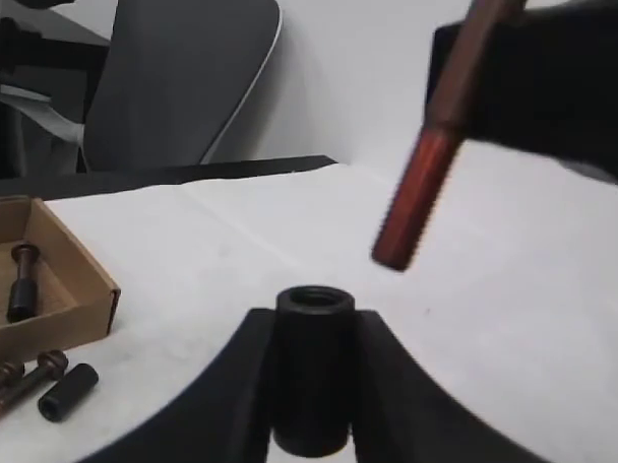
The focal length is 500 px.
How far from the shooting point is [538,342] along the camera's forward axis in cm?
54.1

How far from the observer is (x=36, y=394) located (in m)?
0.31

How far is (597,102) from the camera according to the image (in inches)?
3.61

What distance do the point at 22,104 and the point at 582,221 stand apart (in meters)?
1.14

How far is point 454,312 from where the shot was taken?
548 mm

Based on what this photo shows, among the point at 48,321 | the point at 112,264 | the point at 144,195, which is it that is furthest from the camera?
the point at 144,195

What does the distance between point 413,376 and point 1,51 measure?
129.8 centimetres

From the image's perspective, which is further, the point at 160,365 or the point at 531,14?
the point at 160,365

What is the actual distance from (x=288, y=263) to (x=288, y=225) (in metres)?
0.10

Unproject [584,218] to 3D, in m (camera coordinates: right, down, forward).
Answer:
(0.388, -0.018, 0.713)

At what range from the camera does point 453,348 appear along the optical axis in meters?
0.48

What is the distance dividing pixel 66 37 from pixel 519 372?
1.26m

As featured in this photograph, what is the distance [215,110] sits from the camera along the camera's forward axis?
946mm

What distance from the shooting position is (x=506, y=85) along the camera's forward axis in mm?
89

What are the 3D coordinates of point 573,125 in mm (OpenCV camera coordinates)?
(48, -19, 92)

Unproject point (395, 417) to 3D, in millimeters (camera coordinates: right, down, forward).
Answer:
(13, 27, 75)

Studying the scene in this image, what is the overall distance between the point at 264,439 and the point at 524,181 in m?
0.74

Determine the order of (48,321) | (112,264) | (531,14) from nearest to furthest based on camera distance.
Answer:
(531,14)
(48,321)
(112,264)

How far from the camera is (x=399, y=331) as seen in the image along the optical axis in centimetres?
48.6

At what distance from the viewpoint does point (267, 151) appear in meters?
1.06

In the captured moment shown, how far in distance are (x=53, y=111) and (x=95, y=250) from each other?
87.1 cm

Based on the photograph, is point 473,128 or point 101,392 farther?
point 101,392

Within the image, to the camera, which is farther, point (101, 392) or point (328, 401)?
point (101, 392)
